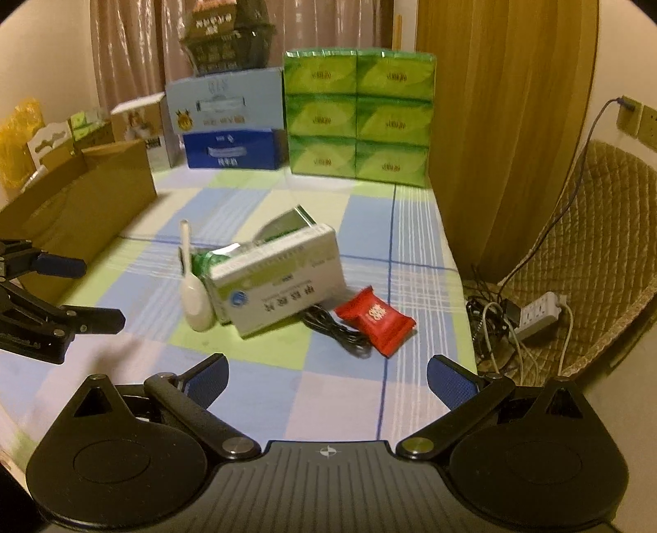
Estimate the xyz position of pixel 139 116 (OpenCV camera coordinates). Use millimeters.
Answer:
(-417, -375, 513)

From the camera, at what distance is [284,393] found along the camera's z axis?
25.1 cm

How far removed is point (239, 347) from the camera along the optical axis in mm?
287

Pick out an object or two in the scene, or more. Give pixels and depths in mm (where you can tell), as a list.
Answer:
- white plastic spoon (192,287): 298 mm
- white medicine box (283,279): 279 mm
- red candy packet (374,320): 288 mm
- black cable (341,332)
- power strip (538,312): 582 mm
- open cardboard box (82,201): 340 mm

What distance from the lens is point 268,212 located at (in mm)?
472

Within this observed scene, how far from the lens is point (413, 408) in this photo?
0.782 ft

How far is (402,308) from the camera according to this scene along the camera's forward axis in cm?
32.6

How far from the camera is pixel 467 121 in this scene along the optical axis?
0.611 metres

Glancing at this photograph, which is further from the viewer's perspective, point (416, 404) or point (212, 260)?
point (212, 260)

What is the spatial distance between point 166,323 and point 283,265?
15.5cm

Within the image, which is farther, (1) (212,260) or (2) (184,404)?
(1) (212,260)

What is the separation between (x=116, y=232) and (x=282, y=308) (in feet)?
1.200

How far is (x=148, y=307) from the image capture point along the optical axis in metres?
0.322

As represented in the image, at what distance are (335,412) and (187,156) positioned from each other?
623mm

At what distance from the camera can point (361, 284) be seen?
0.354m

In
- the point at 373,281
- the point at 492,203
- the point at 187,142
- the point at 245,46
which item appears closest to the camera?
the point at 373,281

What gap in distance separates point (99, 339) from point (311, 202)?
37.5cm

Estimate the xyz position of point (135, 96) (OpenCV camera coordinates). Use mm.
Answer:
(-1157, -1140, 1322)
